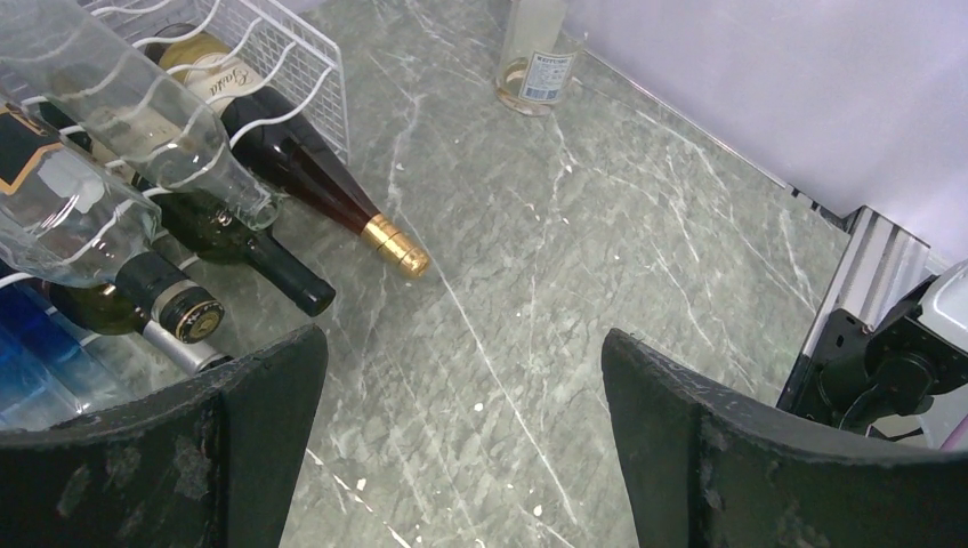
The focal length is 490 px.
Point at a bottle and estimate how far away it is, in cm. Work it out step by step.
Location: (79, 222)
Edges: (55, 282), (128, 186)
Size in pixels = √((128 − 55)² + (282 − 186)²) = 121 px
Physical size ≈ 6.6 cm
Distance from the camera = focal length × physical size / size in pixels = 490 × 6.6 / 121 = 26.7 cm
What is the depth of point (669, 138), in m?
0.634
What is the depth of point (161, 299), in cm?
26.2
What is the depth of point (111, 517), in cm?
6.2
